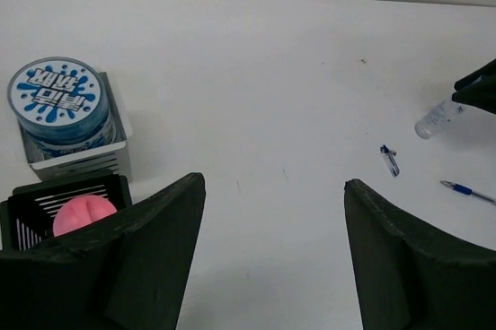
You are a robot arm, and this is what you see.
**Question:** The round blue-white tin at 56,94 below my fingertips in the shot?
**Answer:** no

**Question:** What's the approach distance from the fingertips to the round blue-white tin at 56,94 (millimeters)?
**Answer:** about 113 mm

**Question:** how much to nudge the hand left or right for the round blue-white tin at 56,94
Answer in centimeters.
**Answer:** left by 16.8 cm

